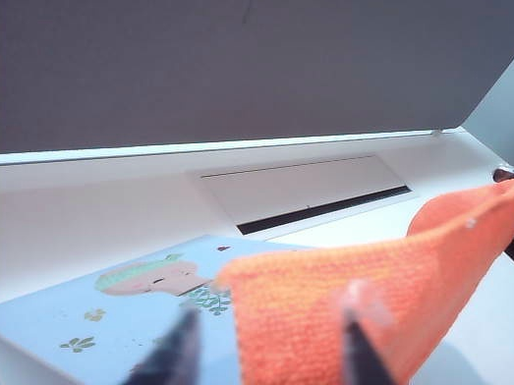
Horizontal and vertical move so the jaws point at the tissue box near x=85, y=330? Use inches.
left by 4.6, down by 5.0

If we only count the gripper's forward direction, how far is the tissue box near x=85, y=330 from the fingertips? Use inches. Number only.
4.0

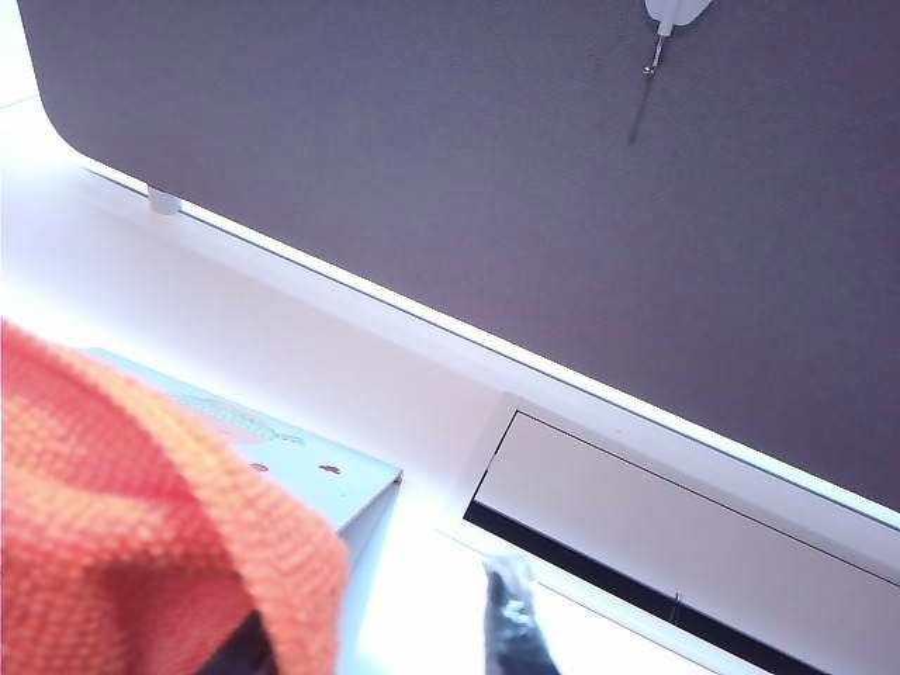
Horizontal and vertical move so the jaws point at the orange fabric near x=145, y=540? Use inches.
left by 1.4, up by 0.4

